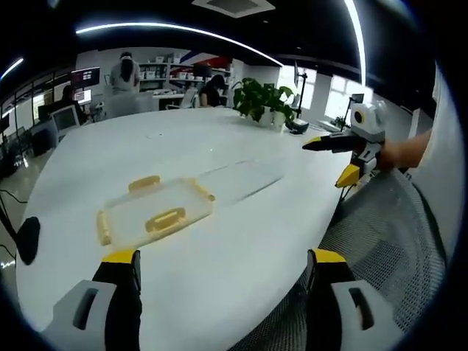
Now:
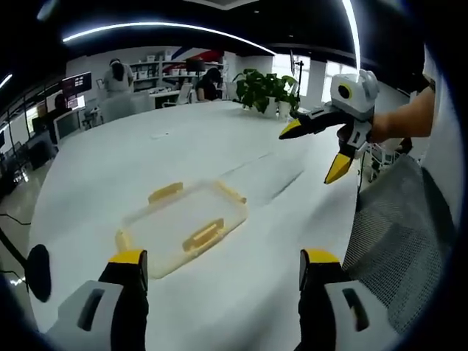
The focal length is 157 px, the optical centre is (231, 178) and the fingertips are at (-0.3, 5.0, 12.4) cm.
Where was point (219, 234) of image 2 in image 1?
[181, 222]
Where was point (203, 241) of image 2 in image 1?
[164, 225]
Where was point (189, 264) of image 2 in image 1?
[150, 244]
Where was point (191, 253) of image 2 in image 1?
[154, 235]
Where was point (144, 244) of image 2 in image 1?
[118, 224]
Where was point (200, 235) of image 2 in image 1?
[161, 219]
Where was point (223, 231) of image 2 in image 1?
[185, 220]
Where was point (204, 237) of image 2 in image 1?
[165, 221]
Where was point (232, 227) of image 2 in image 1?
[195, 219]
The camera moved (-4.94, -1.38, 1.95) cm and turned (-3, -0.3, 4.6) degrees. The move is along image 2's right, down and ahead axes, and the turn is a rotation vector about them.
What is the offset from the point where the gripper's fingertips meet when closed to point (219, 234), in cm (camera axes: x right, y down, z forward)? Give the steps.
In image 1: (181, 222)
Lens distortion: too large to triangulate
Depth by eye ≈ 18.9 cm
Right of the camera ≈ -1.5 cm
Down from the camera ≈ 7.0 cm
From the fingertips = (right, down, depth) - fingertips = (-1.5, 7.0, 18.9) - (-0.3, 5.0, 12.4) = (-1.2, 2.0, 6.5) cm
Is that point where the fingertips would close? no
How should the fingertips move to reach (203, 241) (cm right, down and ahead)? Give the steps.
In image 1: (164, 225)
Lens distortion: too large to triangulate
Depth by eye ≈ 16.7 cm
Right of the camera ≈ -3.3 cm
Down from the camera ≈ 7.2 cm
From the fingertips = (right, down, depth) - fingertips = (-3.3, 7.2, 16.7) - (-0.3, 5.0, 12.4) = (-3.0, 2.2, 4.3) cm
Is that point where the fingertips would close? no
